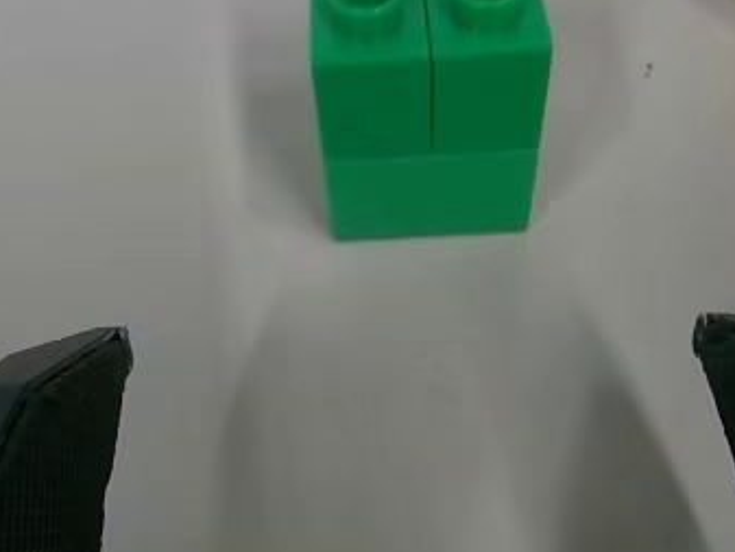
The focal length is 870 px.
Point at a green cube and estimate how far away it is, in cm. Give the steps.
Location: (487, 20)
Endpoints: (430, 28), (545, 19)
Size in pixels = √((545 - 430)² + (28 - 19)²) = 115 px
Actual size ≈ 1.5 cm
Depth = focal length × actual size / size in pixels = 870 × 1.5 / 115 = 11.3 cm
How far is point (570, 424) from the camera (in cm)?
11.9
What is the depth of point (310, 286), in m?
0.135
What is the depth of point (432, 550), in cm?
11.1
